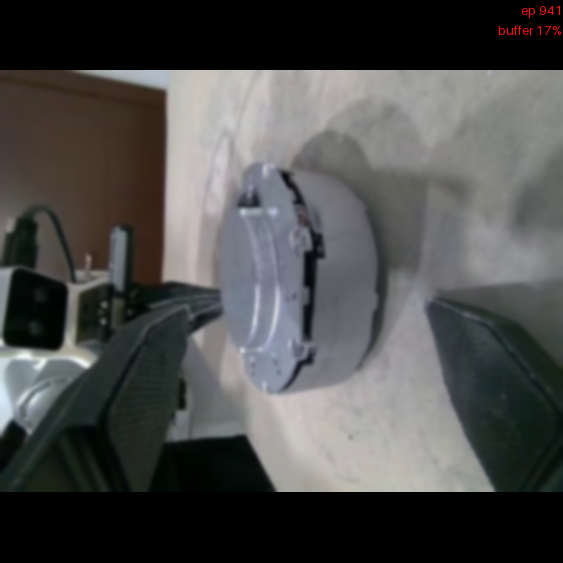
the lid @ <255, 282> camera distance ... 11.6 cm
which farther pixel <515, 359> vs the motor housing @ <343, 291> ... the motor housing @ <343, 291>
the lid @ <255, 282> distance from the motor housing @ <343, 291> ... 3.0 cm
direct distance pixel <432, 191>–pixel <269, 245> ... 5.1 cm
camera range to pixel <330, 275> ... 10.2 cm
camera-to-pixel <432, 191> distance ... 9.8 cm
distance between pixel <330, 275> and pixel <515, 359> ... 5.0 cm
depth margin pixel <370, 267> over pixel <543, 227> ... 3.5 cm
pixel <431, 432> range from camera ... 10.0 cm
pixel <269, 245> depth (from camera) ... 11.3 cm
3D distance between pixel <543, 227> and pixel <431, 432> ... 6.3 cm
